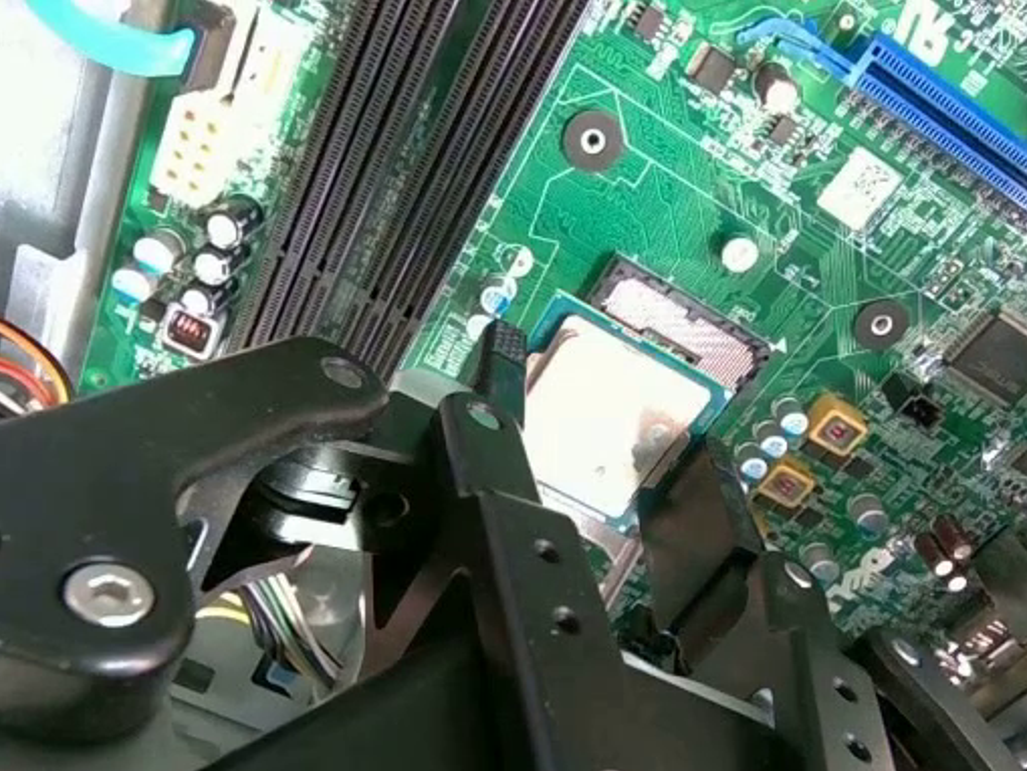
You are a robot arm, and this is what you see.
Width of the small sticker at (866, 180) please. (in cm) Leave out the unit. 1.1
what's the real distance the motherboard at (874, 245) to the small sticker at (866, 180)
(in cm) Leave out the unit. 1.4
